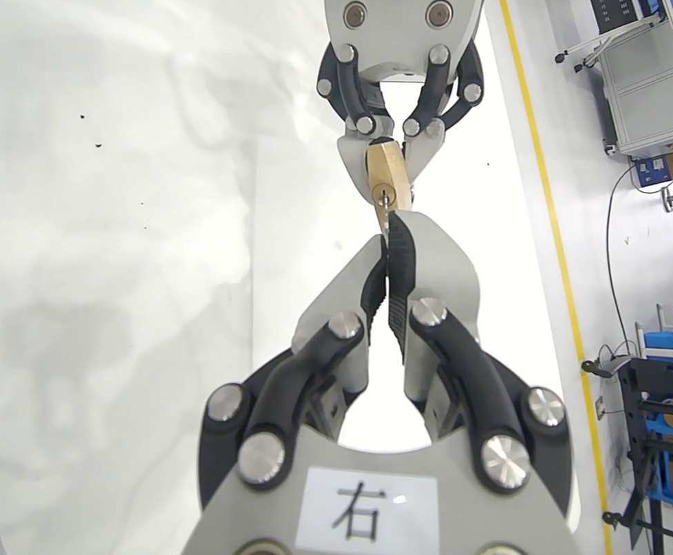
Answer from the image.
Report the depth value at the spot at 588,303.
roughly 1.946 m
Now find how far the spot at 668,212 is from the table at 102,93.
roughly 4.841 m
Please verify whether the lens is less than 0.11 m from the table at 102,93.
no
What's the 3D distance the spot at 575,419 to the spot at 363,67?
roughly 2.276 m
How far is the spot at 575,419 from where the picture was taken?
roughly 1.756 m
